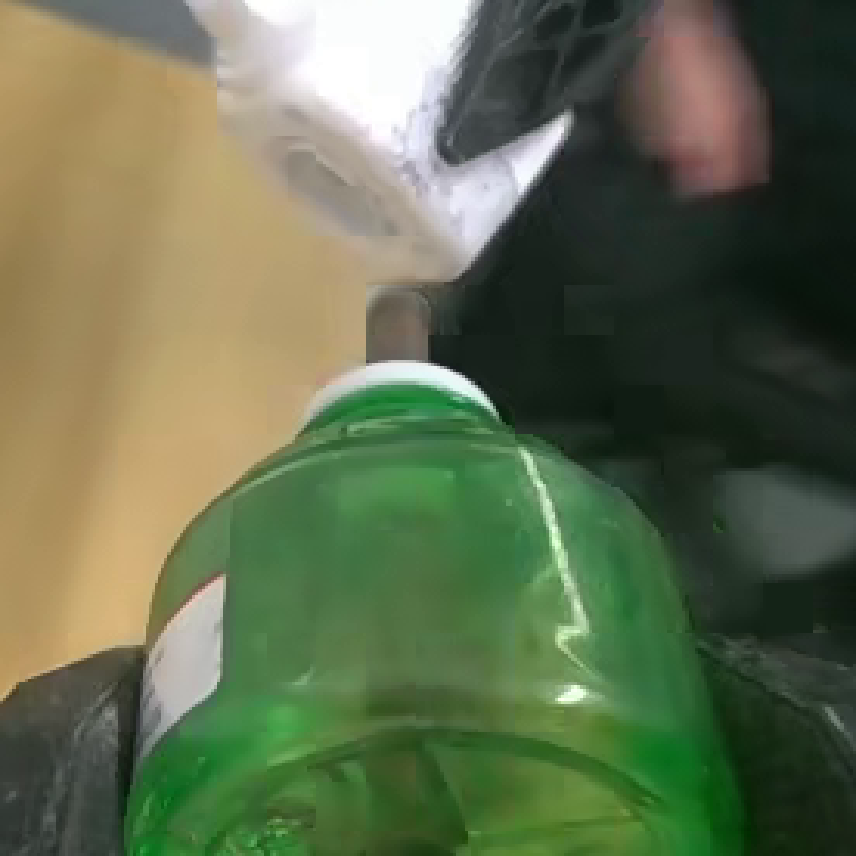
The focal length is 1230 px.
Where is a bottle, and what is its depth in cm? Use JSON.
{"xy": [435, 798], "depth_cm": 8.1}
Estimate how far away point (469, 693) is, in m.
0.074
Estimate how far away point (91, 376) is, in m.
0.409
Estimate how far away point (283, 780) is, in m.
0.079
